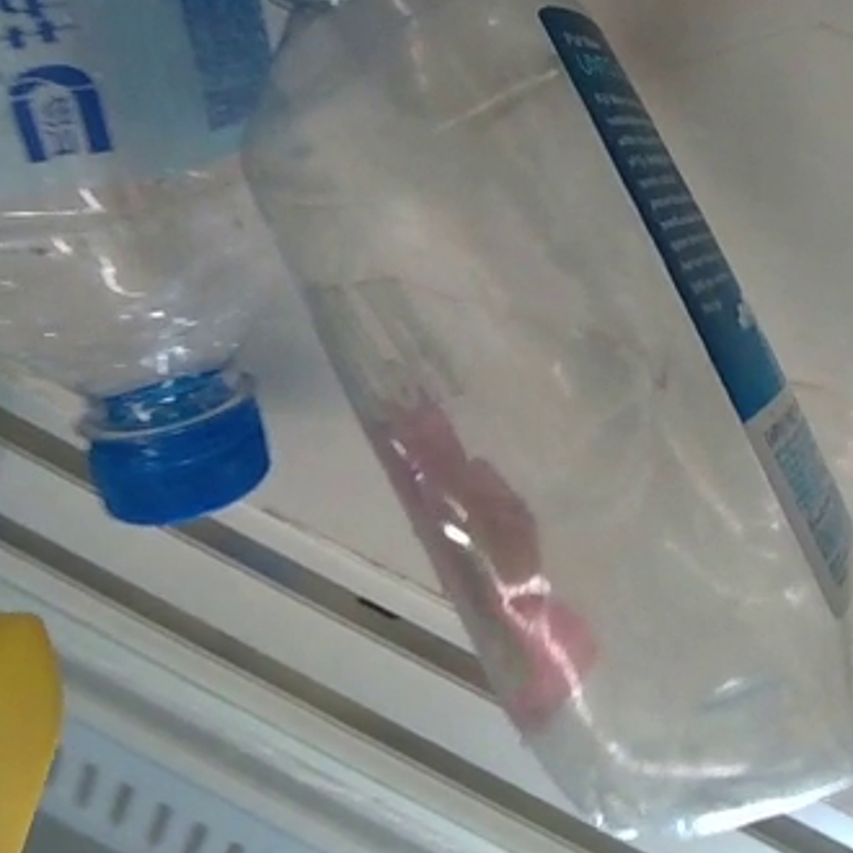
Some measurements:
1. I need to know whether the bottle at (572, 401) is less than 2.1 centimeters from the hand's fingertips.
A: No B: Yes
A
